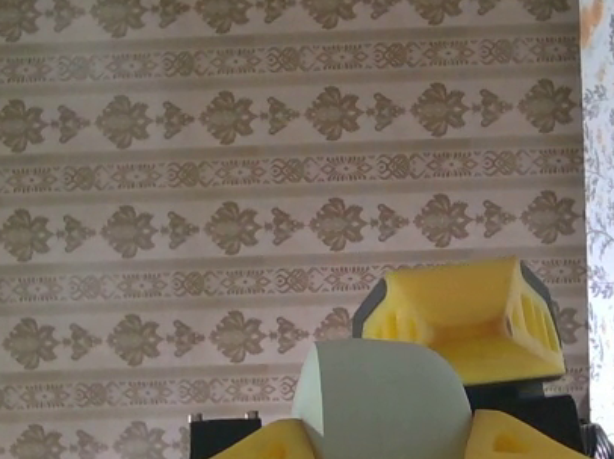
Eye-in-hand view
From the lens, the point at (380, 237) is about 75.7 centimetres away.
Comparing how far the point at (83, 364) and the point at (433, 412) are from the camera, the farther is the point at (83, 364).
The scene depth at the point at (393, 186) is 75.2 centimetres.
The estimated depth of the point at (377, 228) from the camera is 75.7 centimetres.
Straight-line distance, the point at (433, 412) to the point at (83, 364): 80.6 centimetres.
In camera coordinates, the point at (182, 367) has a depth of 79.7 centimetres.
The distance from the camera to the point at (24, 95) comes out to 81.3 centimetres.
